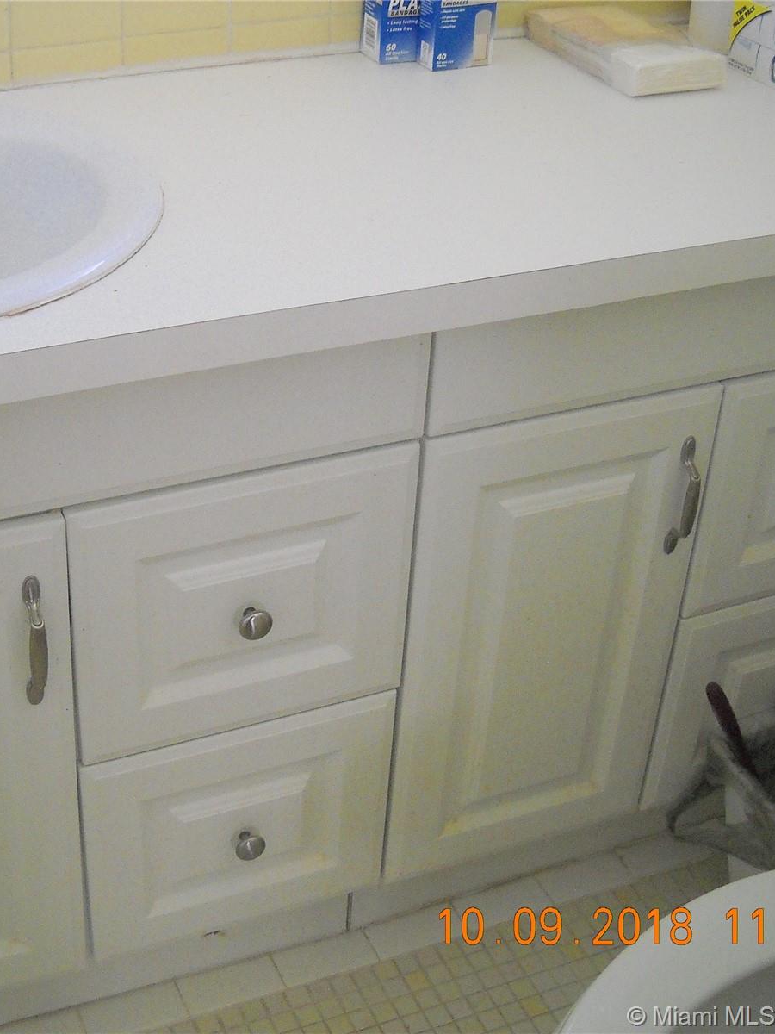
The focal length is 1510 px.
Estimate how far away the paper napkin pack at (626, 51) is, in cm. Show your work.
Edges: (531, 11), (721, 87)
True span ≈ 20.9 cm
Span in the image = √((721 - 531)² + (87 - 11)²) = 205 px
Distance from the camera = focal length · true span / span in the image = 1510 · 20.9 / 205 = 153.9 cm
